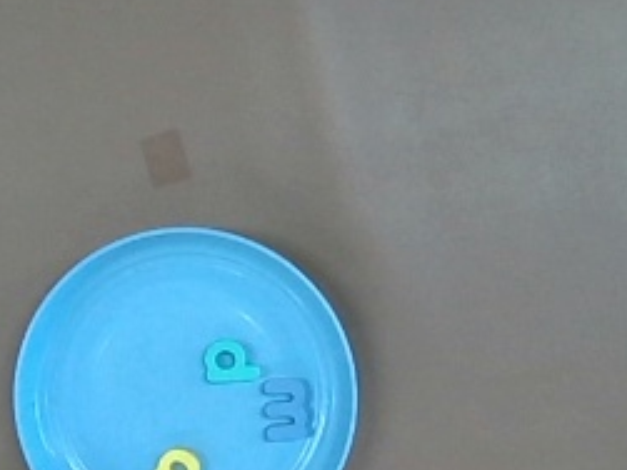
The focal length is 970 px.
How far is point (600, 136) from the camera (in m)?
0.565
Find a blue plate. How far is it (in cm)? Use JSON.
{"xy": [188, 373], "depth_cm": 57.5}
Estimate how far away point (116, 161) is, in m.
0.573
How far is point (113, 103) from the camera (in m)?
0.570
